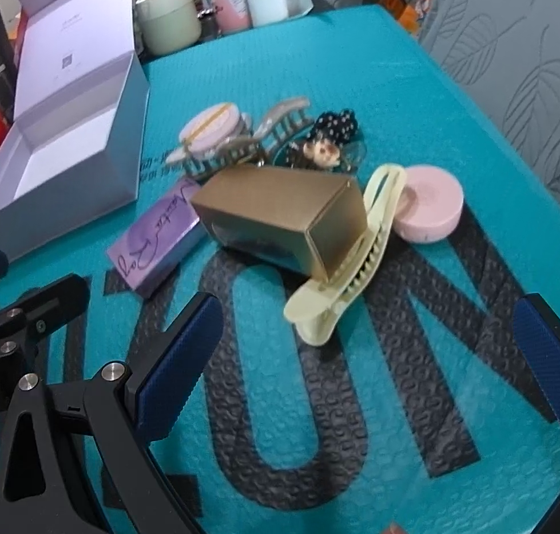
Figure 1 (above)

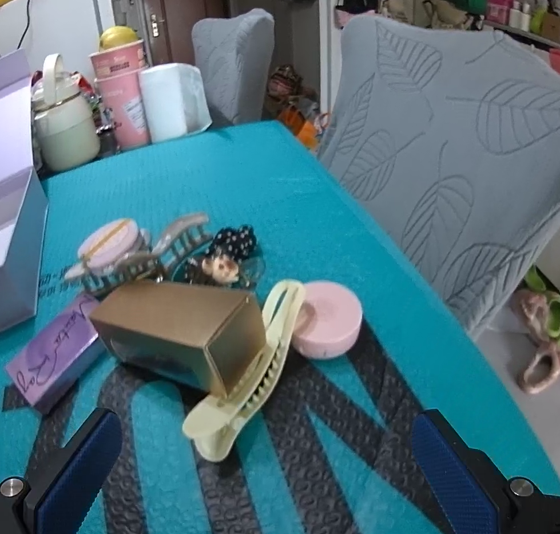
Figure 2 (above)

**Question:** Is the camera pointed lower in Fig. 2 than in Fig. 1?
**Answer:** no

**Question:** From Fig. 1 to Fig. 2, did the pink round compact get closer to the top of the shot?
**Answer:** no

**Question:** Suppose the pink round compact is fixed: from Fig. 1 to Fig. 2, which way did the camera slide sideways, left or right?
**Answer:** right

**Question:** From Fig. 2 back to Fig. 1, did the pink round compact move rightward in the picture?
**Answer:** yes

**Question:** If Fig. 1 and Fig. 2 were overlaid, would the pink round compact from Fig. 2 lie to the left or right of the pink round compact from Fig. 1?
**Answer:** left

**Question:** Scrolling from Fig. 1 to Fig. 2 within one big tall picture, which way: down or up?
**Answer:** up

